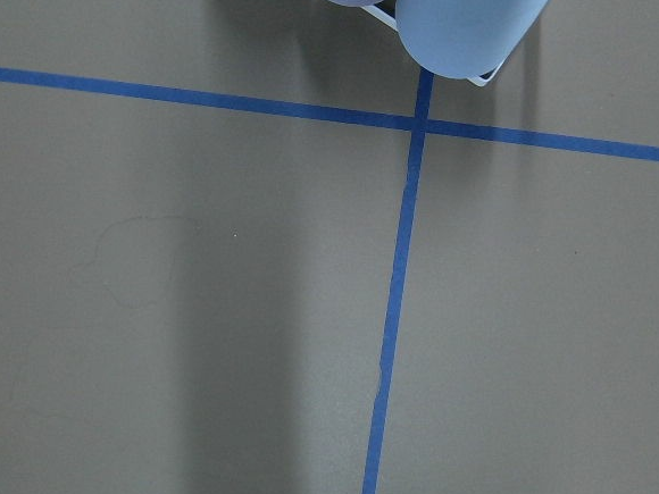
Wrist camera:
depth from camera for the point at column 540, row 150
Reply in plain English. Depth: 37.5 cm.
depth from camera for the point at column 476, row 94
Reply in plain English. Depth: 37.5 cm.
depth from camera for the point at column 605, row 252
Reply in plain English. Depth: 37.8 cm.
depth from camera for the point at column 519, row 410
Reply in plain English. Depth: 39.0 cm.
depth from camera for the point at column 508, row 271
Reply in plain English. Depth: 38.3 cm.
